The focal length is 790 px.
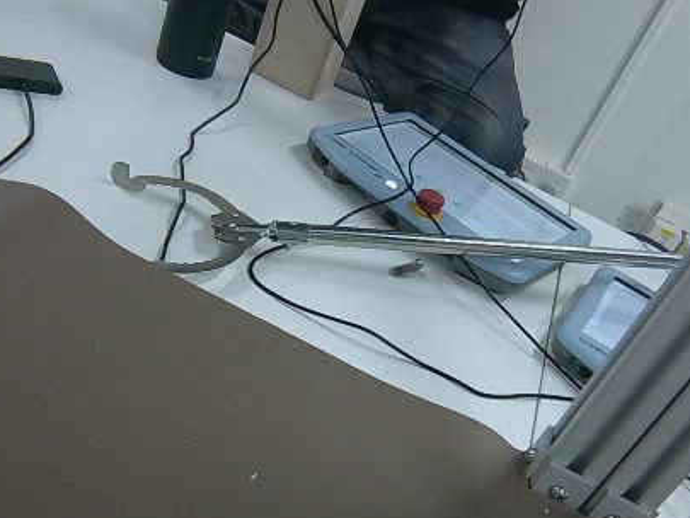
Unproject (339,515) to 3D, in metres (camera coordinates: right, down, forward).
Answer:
(-0.002, 0.119, 0.361)

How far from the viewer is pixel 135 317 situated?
0.421 m

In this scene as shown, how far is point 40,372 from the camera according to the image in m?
0.367

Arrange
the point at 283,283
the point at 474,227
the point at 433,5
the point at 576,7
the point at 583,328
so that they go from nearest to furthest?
the point at 283,283, the point at 583,328, the point at 474,227, the point at 433,5, the point at 576,7

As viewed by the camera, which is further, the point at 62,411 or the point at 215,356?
the point at 215,356

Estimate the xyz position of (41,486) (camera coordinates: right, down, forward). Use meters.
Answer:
(-0.123, 0.093, 0.318)

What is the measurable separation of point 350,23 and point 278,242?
442mm

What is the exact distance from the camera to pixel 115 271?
44.5cm

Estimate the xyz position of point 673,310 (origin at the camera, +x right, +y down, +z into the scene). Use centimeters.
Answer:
(14.9, 2.4, 35.4)

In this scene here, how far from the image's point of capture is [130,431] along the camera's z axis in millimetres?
357

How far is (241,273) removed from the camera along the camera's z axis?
67.5cm

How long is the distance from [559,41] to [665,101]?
13.01 inches

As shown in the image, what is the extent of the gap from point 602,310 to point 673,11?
1544 mm

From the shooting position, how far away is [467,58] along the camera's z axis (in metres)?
1.219

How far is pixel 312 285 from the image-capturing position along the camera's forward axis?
70.4 centimetres

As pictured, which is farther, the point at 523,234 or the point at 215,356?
the point at 523,234

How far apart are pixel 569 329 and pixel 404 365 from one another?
0.185 metres

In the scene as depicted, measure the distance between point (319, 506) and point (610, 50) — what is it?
2.031 metres

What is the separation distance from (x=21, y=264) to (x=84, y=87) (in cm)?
47.1

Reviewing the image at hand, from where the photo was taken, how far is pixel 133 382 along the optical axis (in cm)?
38.3

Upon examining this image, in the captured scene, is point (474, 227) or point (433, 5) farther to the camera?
point (433, 5)

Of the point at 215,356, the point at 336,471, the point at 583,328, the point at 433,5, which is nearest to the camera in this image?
the point at 336,471

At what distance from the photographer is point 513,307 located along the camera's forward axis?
0.798m
